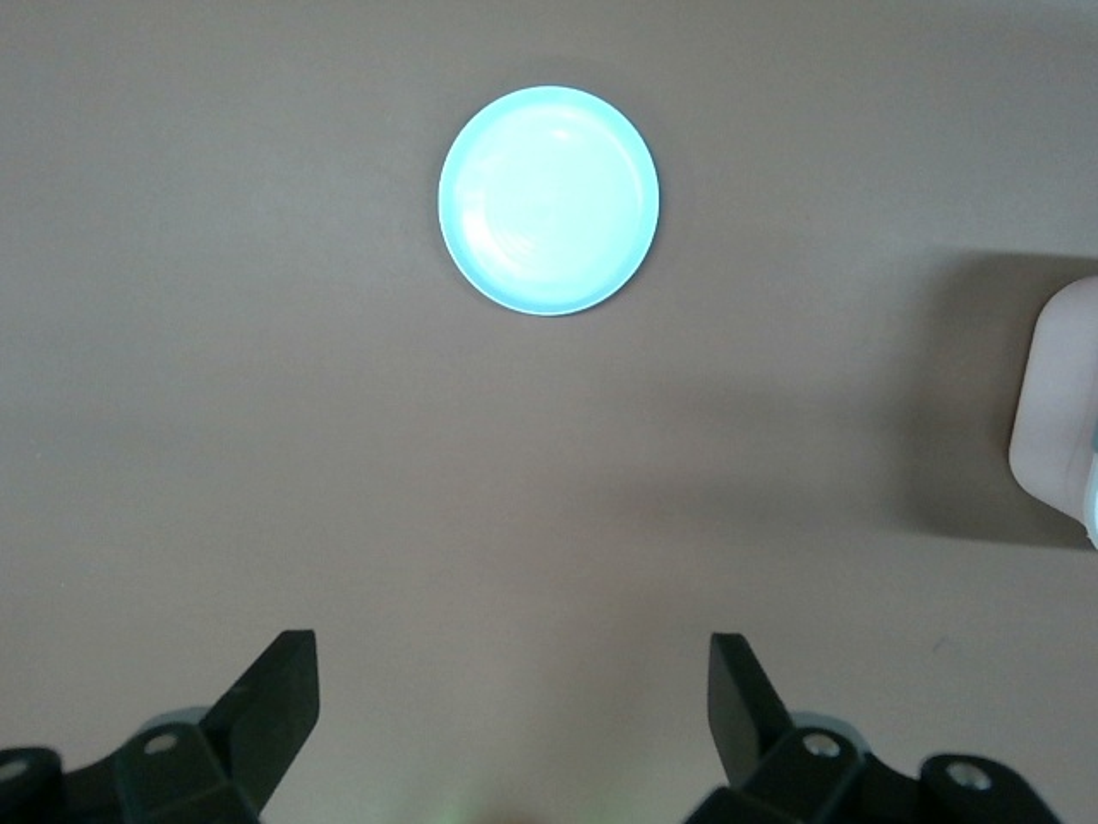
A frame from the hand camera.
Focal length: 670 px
1. Let's figure out how wide the light blue plate at pixel (546, 187) is.
A: 292 millimetres
B: 115 millimetres
C: 72 millimetres
D: 183 millimetres
D: 183 millimetres
2. How far away does the light blue plate at pixel (546, 187) sit from the point where this was shot?
A: 1188 millimetres
B: 267 millimetres
C: 564 millimetres
C: 564 millimetres
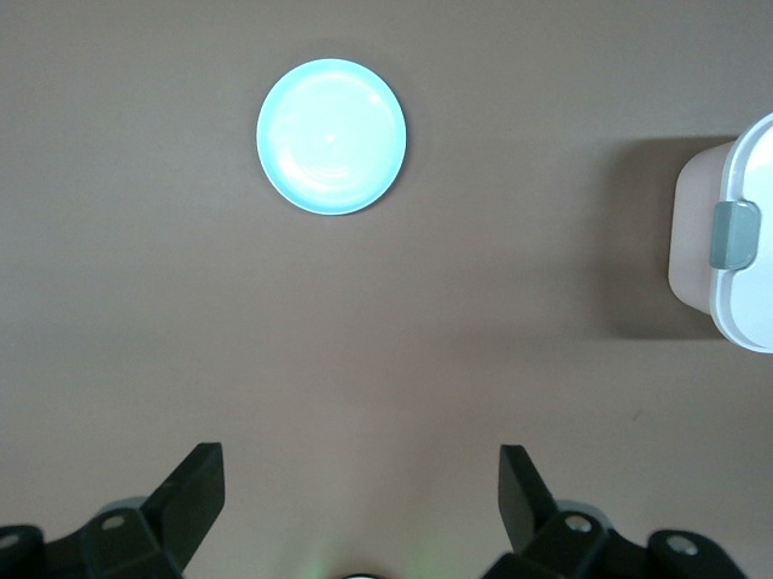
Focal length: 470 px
3. How far away does the light blue plate at pixel (331, 121) sit from the point where this was shot?
A: 304 millimetres
B: 160 millimetres
C: 1108 millimetres
D: 581 millimetres
D: 581 millimetres
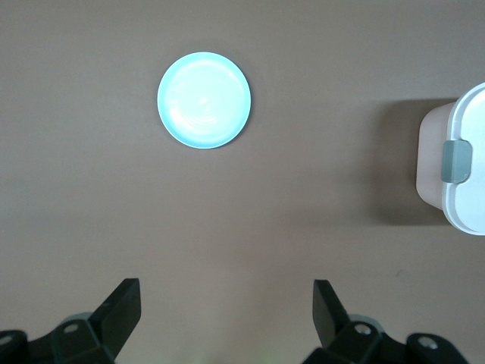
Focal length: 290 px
4. How far away does the light blue plate at pixel (204, 95) sit from the point where this was shot?
A: 1202 millimetres
B: 585 millimetres
B: 585 millimetres
